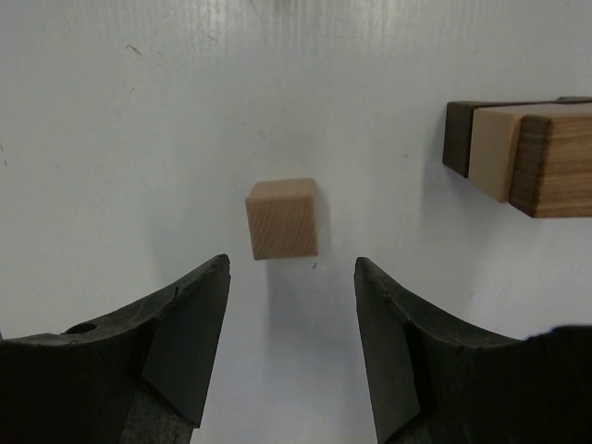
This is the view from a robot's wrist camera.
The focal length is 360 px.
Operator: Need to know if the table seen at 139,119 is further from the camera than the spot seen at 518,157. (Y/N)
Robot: Y
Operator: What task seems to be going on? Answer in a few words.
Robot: Picking up or placing a block
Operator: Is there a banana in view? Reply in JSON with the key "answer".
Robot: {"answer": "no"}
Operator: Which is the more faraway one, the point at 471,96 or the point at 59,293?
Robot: the point at 59,293
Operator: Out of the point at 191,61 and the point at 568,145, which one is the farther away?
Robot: the point at 191,61
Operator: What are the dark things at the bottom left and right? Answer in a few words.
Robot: Black gripper fingers
